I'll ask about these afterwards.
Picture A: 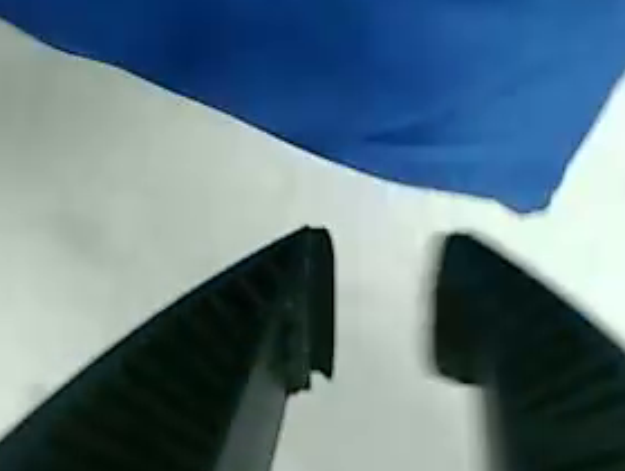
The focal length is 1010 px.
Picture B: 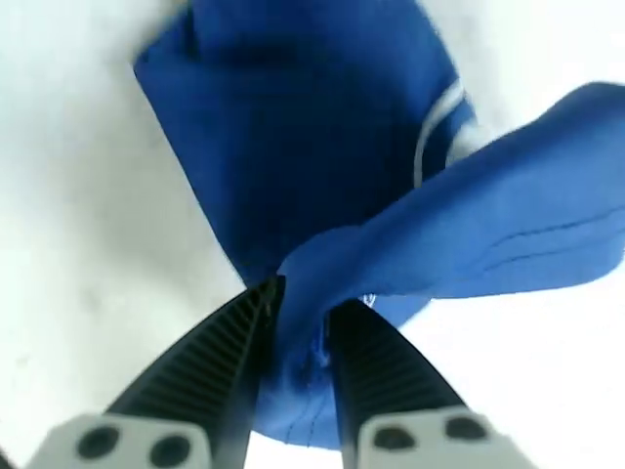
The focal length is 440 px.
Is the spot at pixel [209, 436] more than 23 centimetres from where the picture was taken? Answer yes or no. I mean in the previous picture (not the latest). No.
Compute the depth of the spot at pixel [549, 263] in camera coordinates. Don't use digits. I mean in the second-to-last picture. Twenty-two centimetres.
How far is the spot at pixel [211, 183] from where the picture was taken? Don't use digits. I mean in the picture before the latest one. Twenty-one centimetres.
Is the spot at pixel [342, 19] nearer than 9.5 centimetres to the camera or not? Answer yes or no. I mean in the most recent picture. No.
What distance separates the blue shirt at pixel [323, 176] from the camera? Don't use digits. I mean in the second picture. Twenty centimetres.
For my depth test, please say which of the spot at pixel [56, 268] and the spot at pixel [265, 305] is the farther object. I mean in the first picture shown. The spot at pixel [56, 268].
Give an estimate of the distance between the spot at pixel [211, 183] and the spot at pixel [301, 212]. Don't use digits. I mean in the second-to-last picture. Two centimetres.
